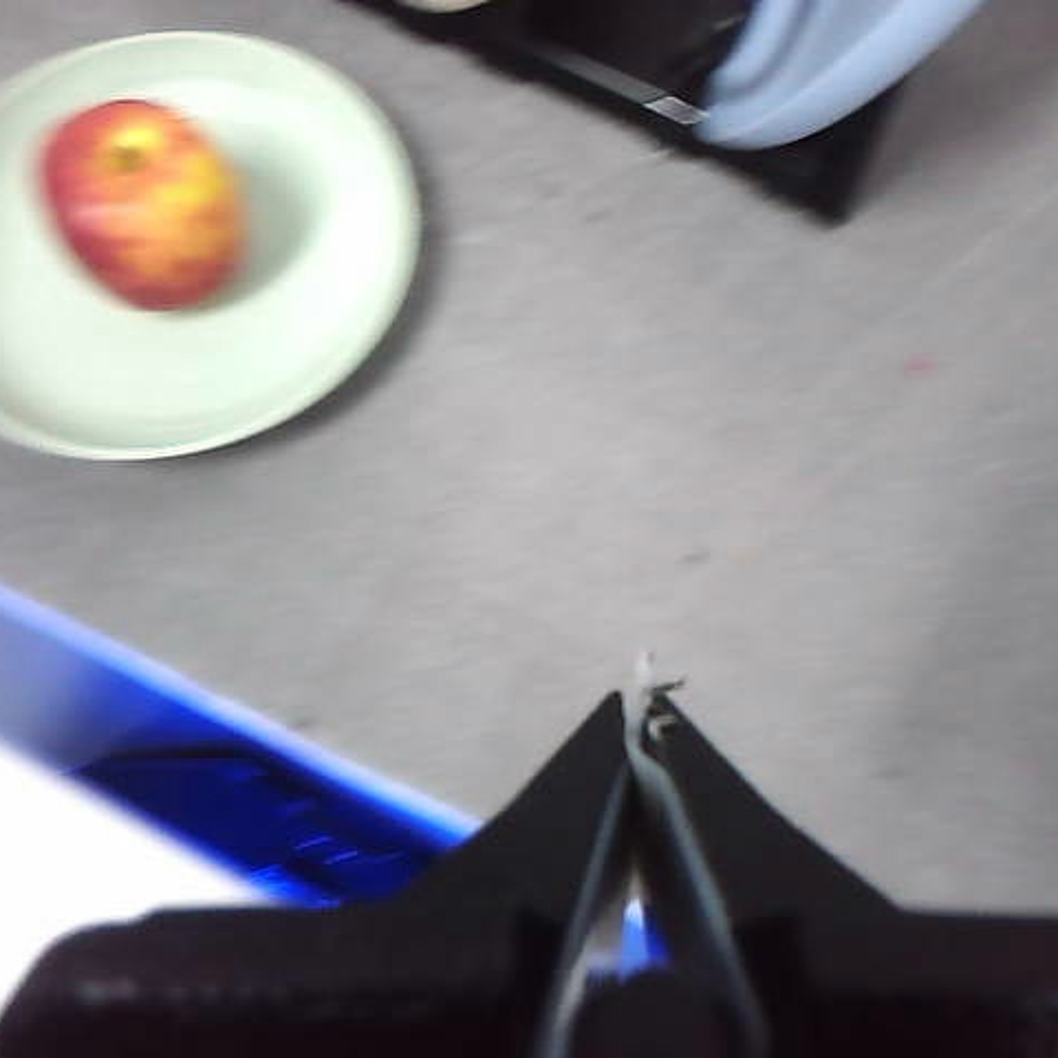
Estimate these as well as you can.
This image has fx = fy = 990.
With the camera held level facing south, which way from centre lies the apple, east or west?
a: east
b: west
a
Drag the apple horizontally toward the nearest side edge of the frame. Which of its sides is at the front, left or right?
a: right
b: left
b
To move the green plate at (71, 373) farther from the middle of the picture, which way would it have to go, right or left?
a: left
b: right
a
